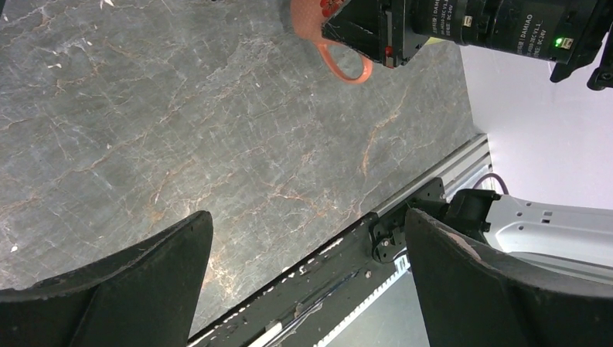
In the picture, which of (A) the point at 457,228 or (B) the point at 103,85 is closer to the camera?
(B) the point at 103,85

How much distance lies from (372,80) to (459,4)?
0.29 m

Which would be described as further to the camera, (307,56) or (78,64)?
(307,56)

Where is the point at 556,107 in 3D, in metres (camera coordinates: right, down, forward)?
(0.458, -0.121, 0.602)

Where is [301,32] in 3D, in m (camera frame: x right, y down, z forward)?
(-0.005, -0.152, 0.359)

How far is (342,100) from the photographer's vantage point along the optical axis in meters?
0.47

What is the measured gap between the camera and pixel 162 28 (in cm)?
32.6

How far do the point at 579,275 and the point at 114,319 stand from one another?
0.48 meters

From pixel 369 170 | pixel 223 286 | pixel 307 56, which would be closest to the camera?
pixel 223 286

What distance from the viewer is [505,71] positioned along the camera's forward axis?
63.6 cm

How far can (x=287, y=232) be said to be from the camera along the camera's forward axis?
42.1 cm

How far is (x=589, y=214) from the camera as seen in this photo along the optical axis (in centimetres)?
35.8

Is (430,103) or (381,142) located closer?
(381,142)

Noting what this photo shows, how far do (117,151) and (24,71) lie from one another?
0.290 feet

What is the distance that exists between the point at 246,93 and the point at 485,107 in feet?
1.79

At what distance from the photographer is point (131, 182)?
31.4 centimetres

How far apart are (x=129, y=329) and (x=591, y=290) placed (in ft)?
0.33

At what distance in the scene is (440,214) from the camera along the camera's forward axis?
501 mm

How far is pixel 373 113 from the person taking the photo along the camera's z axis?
509mm

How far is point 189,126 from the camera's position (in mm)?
344

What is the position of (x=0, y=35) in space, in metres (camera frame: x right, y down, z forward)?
(-0.234, -0.105, 0.257)

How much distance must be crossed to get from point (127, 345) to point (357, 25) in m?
0.29

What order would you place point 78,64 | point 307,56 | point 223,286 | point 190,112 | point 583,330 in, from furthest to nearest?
point 307,56 > point 223,286 > point 190,112 > point 78,64 > point 583,330
